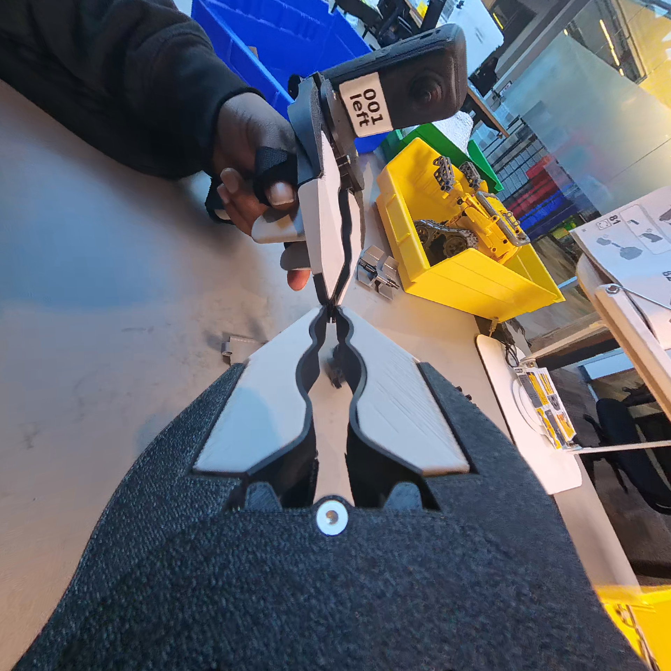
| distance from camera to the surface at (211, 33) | 334 mm |
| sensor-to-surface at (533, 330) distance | 2765 mm |
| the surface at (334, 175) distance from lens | 169 mm |
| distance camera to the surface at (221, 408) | 78 mm |
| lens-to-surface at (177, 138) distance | 244 mm |
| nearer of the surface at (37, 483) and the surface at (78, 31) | the surface at (37, 483) |
